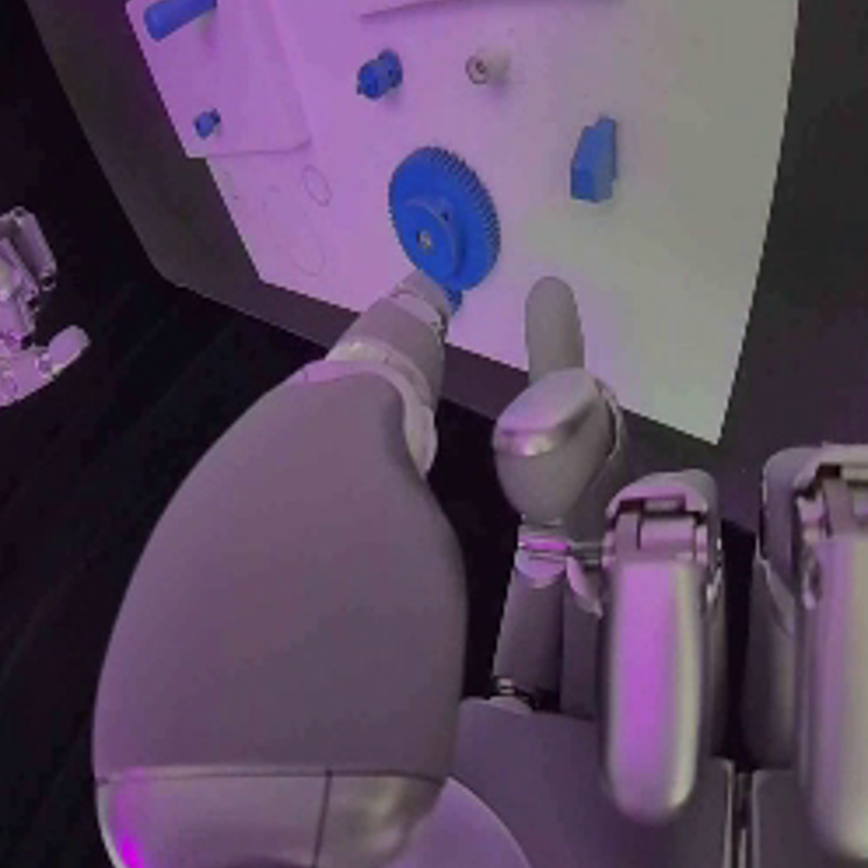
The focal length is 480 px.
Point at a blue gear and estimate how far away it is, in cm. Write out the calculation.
Pixel: (446, 222)
Endpoints: (397, 171), (491, 265)
Size in the image = sqrt((491 - 397)^2 + (265 - 171)^2) = 133 px
Actual size ≈ 5.9 cm
Distance from the camera = focal length * actual size / size in the image = 480 * 5.9 / 133 = 21.3 cm
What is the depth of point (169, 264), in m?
0.539
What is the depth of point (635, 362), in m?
0.220
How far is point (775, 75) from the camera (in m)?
0.114
